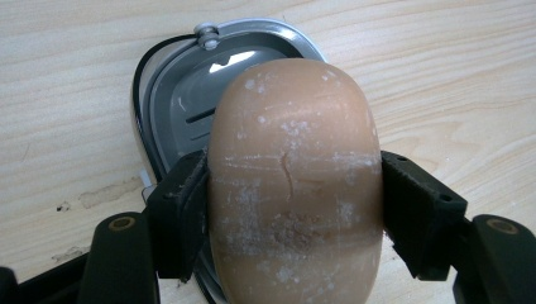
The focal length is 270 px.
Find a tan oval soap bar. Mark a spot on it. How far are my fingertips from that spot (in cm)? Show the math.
Where the fingertips would meet: at (292, 167), depth ≈ 11.2 cm
Tan oval soap bar: at (295, 158), depth ≈ 7.9 cm
Forward = object depth − fingertip depth = 7.9 − 11.2 = -3.3 cm
Right of the fingertips ≈ -0.3 cm
Down from the fingertips ≈ -0.5 cm
Distance = √(forward² + right² + down²) = √((-3.3)² + (-0.3)² + (-0.5)²) = 3.4 cm
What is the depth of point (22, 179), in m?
0.136
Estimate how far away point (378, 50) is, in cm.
18.9
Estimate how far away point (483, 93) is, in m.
0.209
